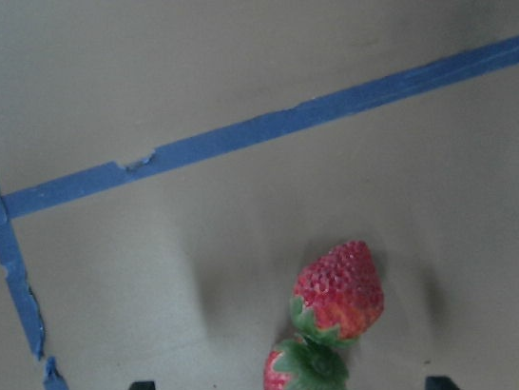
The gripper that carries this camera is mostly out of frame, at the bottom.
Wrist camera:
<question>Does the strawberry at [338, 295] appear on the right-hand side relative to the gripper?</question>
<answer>Yes.</answer>
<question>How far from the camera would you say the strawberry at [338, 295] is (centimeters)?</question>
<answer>15.1</answer>
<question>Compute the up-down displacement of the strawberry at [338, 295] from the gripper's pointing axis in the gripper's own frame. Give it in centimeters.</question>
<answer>3.6 up</answer>
